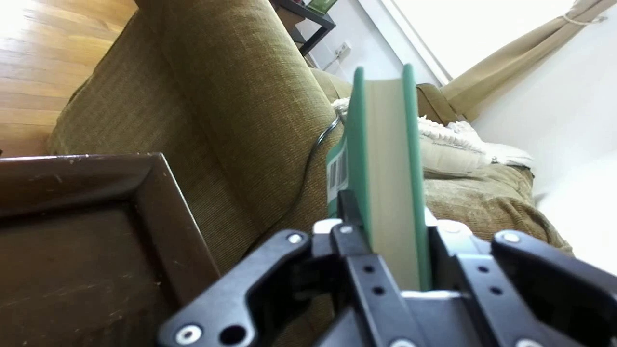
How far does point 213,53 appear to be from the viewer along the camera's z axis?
0.541 m

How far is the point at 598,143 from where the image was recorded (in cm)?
209.9

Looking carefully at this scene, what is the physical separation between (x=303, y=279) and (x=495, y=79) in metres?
2.585

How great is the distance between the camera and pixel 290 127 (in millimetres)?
512

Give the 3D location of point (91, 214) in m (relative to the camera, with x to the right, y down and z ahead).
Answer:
(-0.165, 0.030, 0.265)

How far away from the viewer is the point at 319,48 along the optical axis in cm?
305.8

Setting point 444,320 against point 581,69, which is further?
point 581,69

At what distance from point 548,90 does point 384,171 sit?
2.615m

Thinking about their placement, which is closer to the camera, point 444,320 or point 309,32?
point 444,320

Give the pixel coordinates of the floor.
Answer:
(58, 62)

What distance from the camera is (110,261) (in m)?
0.257

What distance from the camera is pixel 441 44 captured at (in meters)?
2.541

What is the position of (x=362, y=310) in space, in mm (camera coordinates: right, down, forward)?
(11, 31, 80)

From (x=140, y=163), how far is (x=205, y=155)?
0.336m

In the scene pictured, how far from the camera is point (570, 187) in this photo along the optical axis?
218.8cm

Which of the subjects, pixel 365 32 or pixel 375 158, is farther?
pixel 365 32

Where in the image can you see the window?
[481,29]

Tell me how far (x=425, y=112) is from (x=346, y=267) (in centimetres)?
231.4

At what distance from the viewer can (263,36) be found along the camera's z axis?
0.563m
